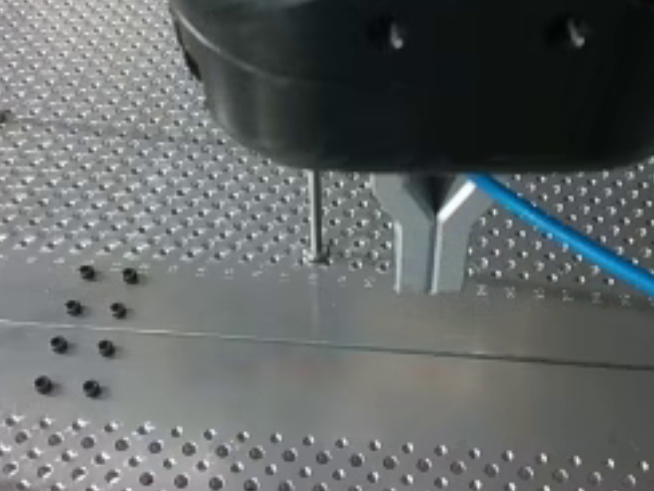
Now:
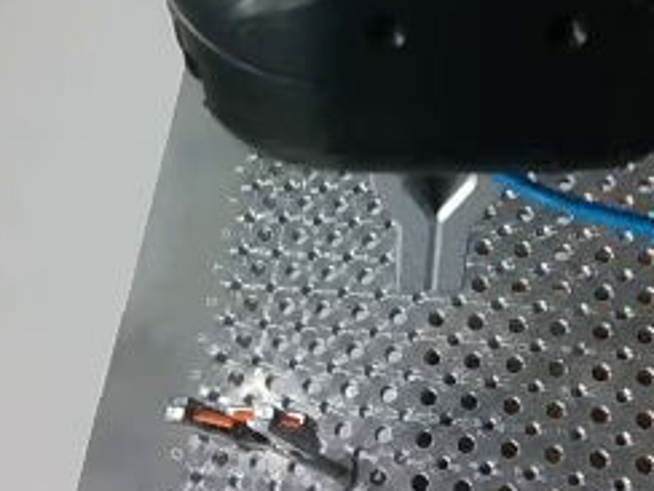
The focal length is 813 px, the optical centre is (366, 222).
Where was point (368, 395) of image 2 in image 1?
out of view
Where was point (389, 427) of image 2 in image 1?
out of view
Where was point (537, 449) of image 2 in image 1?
out of view
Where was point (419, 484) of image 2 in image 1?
out of view
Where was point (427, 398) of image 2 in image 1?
out of view
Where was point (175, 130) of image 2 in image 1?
out of view
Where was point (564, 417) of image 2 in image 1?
out of view
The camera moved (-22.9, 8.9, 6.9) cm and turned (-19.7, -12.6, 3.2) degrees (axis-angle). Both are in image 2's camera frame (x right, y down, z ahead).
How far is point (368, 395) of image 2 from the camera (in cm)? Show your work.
Match in image 1: out of view, so can't triangulate
Depth ≈ 40.4 cm
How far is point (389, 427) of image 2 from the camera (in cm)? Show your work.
Match in image 1: out of view, so can't triangulate
Depth ≈ 39.6 cm
